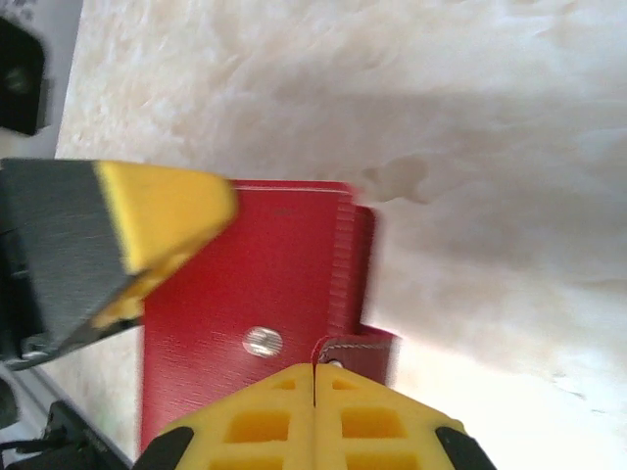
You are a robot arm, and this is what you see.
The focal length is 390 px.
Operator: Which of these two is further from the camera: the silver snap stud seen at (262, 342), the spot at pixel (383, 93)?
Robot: The spot at pixel (383, 93).
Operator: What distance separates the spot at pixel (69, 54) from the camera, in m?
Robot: 0.535 m.
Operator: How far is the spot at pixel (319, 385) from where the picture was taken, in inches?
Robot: 3.1 in.
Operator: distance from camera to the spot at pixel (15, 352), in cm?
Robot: 11.8 cm.
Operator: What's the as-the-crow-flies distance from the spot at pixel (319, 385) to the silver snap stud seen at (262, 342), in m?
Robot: 0.046 m.
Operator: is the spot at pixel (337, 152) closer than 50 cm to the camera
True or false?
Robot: True.
